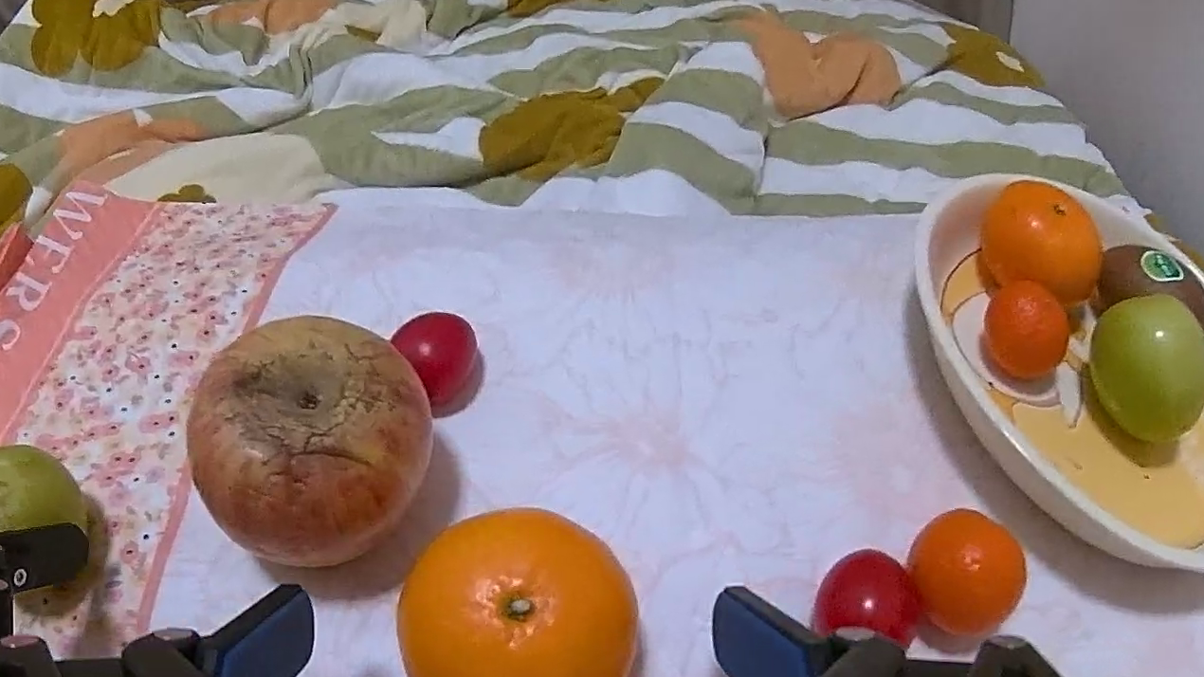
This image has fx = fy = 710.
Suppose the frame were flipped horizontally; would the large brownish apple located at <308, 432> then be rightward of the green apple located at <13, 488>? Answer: no
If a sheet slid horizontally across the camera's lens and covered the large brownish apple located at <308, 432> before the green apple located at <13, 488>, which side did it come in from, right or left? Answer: right
